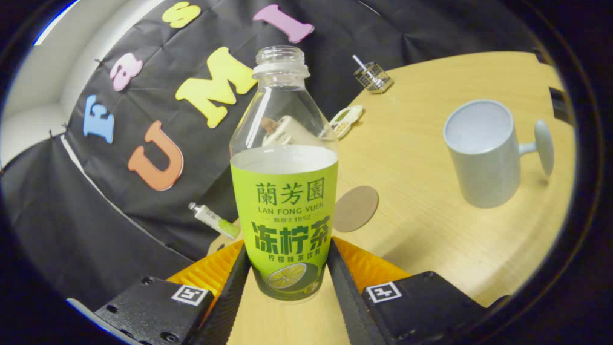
The depth of the surface at (177, 215) minus the depth of the surface at (391, 231) comes out to 510 millimeters.
The depth of the surface at (328, 73) minus the depth of the surface at (305, 227) comes out to 590 millimeters.
The depth of the surface at (166, 106) minus the depth of the surface at (275, 80) comes out to 516 millimeters.
The straight-line distance between the surface at (177, 215) and the surface at (391, 231) is 881 millimeters.
The surface at (189, 228) sits 767 millimeters from the camera.
The distance separating the surface at (275, 80) and the surface at (305, 227) is roughly 93 millimeters.
The actual distance between the surface at (189, 228) and the surface at (328, 73) is close to 1009 millimeters.
